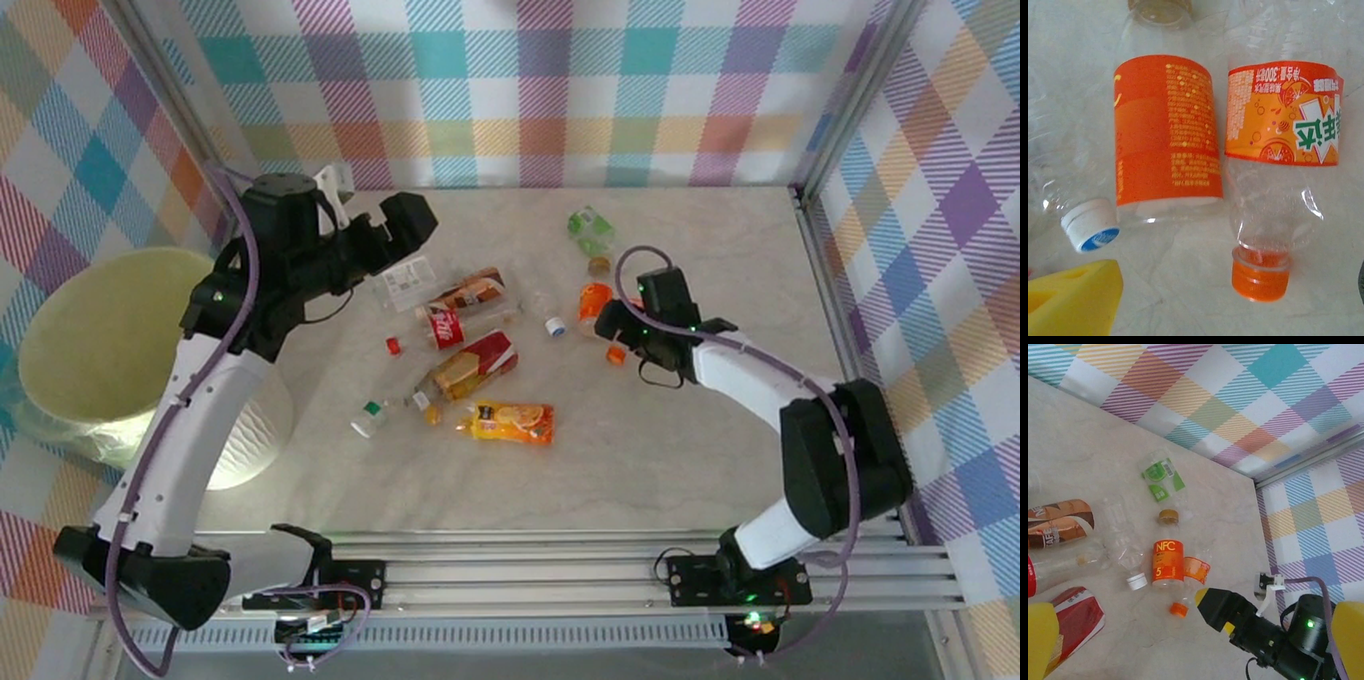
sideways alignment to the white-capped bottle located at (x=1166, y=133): Left 36 millimetres.
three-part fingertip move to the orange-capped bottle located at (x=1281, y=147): Right 17 millimetres, up 31 millimetres and forward 35 millimetres.
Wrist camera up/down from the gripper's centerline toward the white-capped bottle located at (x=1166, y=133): Up.
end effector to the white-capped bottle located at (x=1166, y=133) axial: 60 millimetres.
